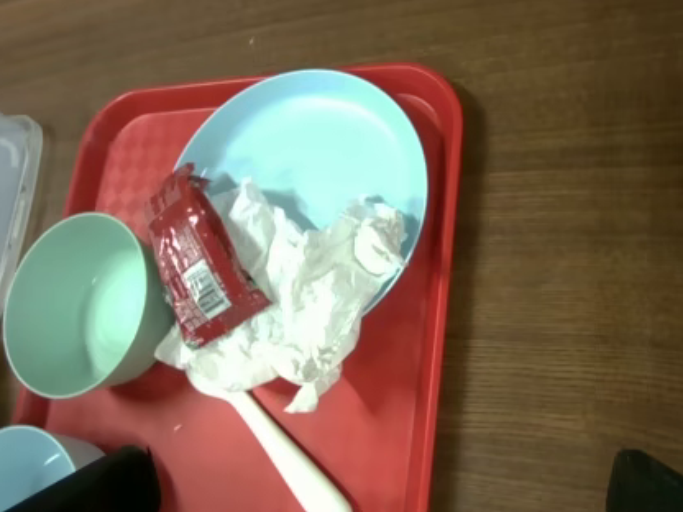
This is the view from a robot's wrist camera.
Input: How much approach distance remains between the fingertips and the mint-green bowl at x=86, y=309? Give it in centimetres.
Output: 26.7 centimetres or so.
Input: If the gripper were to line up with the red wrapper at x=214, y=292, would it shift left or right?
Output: The answer is left.
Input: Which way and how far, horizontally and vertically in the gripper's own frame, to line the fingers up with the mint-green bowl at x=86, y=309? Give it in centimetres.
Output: Shift 21.4 centimetres to the left and 10.9 centimetres down.
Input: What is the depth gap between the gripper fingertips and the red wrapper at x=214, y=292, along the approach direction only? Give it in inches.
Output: 8.1 inches along the approach axis.
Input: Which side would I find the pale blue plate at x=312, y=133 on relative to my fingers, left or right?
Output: Left for the pale blue plate at x=312, y=133.
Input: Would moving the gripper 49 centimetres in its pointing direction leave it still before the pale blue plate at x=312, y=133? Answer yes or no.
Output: No.
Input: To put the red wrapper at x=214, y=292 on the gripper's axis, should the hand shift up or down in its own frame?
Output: For pointing at the red wrapper at x=214, y=292, the required vertical shift in the gripper's own frame is down.
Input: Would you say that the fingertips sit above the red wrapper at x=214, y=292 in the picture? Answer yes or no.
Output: No.
